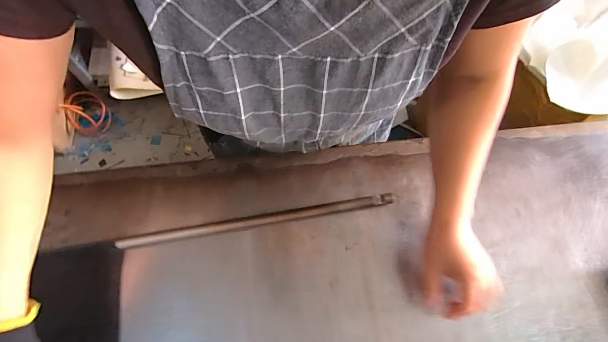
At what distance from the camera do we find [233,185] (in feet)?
1.588

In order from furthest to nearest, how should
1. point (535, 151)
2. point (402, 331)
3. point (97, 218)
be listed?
point (535, 151) → point (97, 218) → point (402, 331)

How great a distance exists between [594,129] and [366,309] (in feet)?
1.614

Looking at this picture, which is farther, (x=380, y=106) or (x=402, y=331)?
(x=402, y=331)

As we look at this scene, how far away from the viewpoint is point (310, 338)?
41.5cm

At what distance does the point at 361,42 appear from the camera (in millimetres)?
234

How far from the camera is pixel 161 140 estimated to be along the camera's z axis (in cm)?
135.7

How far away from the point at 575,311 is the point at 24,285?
0.673 m

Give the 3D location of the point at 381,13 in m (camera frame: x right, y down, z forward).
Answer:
(0.052, -0.107, 0.215)

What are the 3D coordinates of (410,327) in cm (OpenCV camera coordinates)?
(14.3, 20.9, 42.3)

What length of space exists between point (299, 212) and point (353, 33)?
29.8 cm

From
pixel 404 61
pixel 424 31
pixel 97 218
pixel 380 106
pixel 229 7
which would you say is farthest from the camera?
pixel 97 218

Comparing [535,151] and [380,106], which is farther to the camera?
[535,151]

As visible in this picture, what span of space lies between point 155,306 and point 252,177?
0.217m

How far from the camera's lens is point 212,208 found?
46.8 cm

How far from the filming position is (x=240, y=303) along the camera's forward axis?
16.90 inches

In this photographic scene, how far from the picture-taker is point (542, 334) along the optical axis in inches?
16.82

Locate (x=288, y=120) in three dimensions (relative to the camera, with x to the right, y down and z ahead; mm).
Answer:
(-15, -49, 307)

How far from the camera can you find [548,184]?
0.496 metres

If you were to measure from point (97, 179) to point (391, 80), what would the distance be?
0.452 metres

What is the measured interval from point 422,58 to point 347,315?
0.335 meters

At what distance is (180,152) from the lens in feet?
4.383
